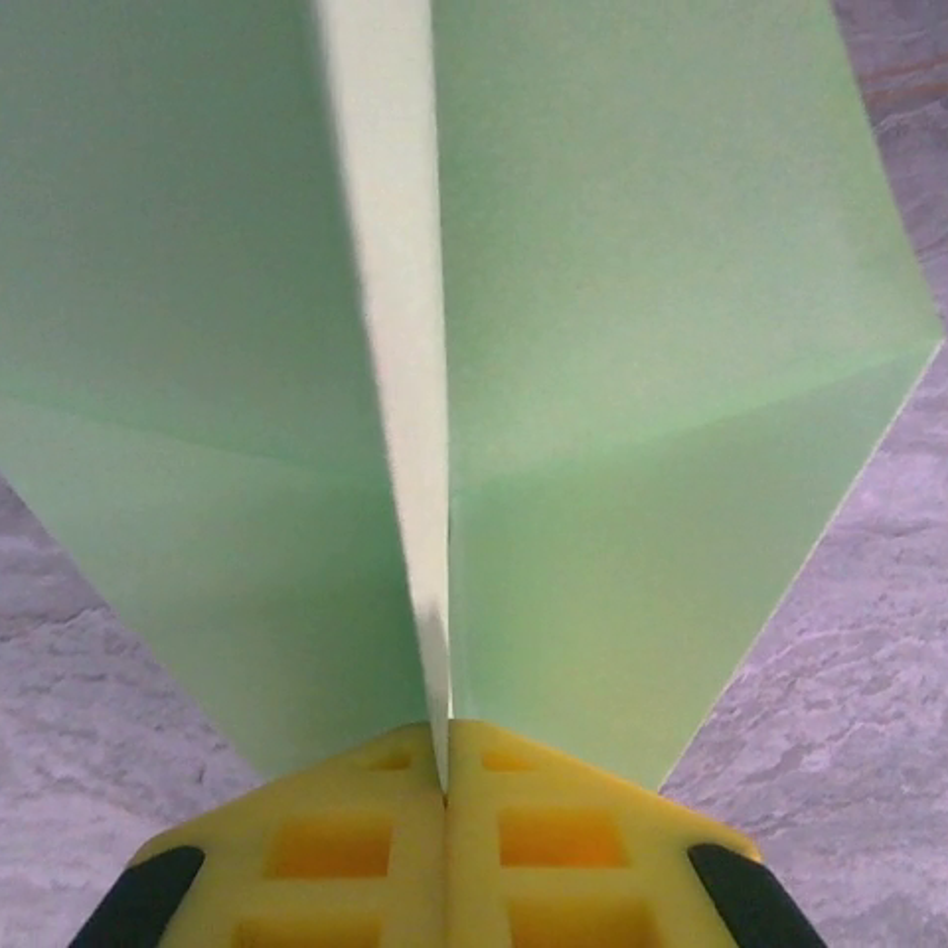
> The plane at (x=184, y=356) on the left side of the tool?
Yep.
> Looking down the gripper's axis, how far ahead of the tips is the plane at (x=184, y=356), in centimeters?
About 2.0 cm.
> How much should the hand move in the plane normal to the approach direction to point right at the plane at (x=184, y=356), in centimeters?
Left: 3.1 cm, up: 4.5 cm.
